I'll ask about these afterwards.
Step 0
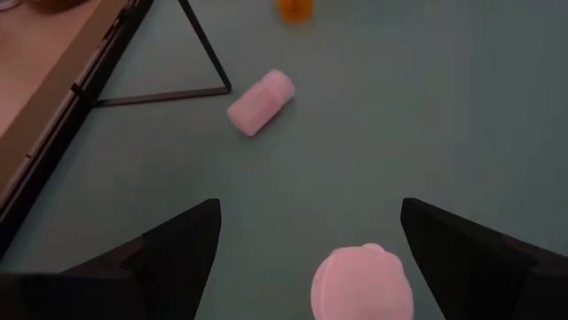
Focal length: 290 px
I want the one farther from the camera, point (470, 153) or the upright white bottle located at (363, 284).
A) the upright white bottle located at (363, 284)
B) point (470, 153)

B

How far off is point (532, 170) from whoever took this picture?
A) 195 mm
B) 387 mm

A

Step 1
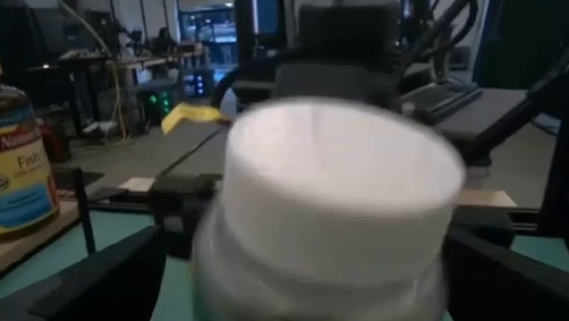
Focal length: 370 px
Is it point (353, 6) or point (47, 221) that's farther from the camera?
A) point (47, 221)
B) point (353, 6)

A

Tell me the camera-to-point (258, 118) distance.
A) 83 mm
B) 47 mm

A

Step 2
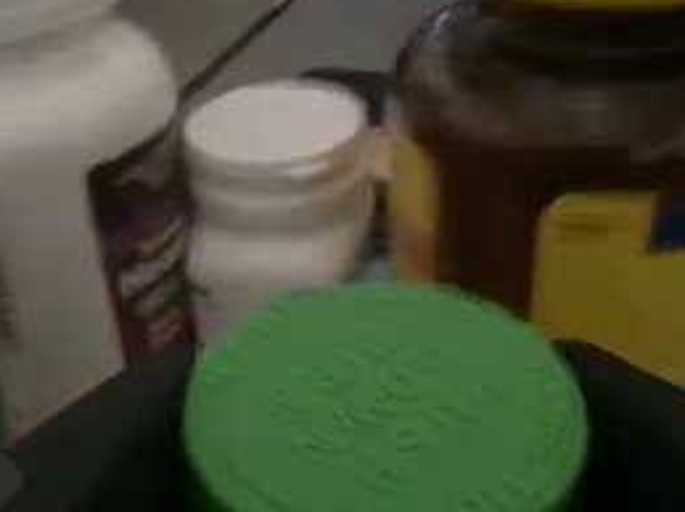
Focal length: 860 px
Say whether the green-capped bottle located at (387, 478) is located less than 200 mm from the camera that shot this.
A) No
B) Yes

B

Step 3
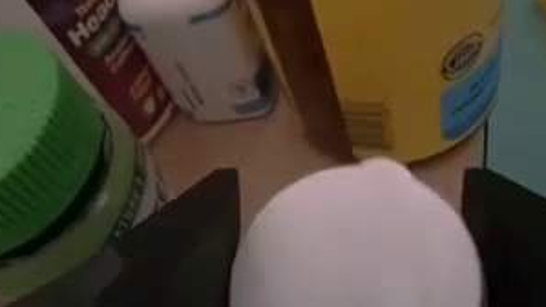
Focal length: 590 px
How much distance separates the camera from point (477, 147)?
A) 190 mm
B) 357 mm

A

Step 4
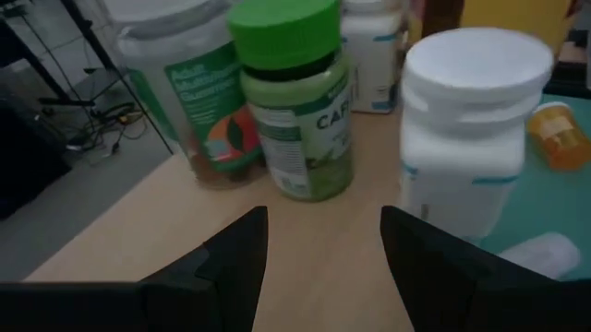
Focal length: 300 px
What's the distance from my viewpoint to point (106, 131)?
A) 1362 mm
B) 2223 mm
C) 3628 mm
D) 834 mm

B

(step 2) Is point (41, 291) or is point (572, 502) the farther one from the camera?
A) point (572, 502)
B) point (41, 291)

B

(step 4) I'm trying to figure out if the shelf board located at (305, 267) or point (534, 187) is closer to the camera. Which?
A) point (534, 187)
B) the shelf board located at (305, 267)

B

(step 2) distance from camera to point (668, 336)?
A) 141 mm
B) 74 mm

A

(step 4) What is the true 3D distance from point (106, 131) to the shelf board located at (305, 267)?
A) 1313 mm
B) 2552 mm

B

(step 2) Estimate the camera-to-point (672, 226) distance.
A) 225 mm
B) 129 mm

B

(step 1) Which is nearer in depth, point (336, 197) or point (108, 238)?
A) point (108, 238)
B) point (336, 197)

B

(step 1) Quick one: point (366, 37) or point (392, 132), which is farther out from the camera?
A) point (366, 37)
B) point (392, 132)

A

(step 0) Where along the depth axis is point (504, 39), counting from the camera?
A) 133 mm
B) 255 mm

B

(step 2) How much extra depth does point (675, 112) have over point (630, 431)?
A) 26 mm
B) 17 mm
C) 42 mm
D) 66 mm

C

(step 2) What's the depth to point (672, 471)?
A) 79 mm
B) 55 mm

A

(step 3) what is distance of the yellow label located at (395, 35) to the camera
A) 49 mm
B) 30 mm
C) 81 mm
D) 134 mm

D

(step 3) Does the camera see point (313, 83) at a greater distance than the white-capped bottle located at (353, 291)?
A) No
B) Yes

B

